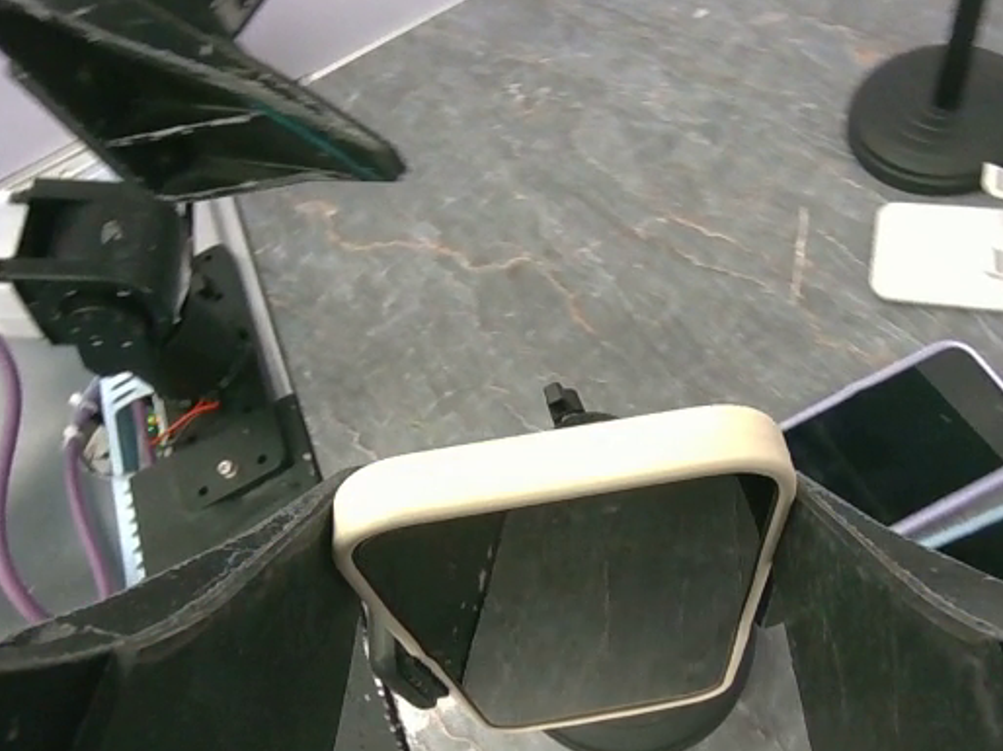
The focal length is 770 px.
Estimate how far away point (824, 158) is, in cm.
47.7
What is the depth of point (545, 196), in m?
0.514
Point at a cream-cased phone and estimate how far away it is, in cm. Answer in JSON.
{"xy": [570, 572], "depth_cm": 13.4}
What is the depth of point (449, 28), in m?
0.620
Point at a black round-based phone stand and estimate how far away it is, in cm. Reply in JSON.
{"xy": [648, 738], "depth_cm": 31.1}
